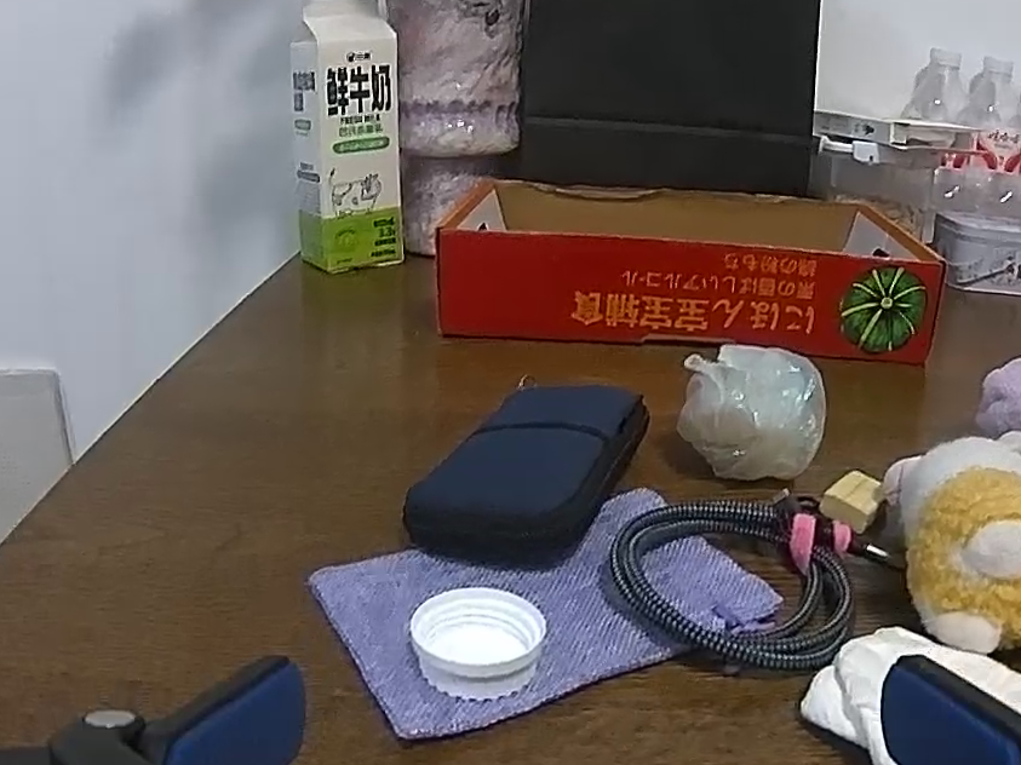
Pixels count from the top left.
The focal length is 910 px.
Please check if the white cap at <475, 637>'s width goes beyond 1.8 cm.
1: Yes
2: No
1
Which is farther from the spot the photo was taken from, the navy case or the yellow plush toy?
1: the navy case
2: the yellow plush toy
1
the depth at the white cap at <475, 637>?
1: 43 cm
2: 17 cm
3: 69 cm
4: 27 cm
4
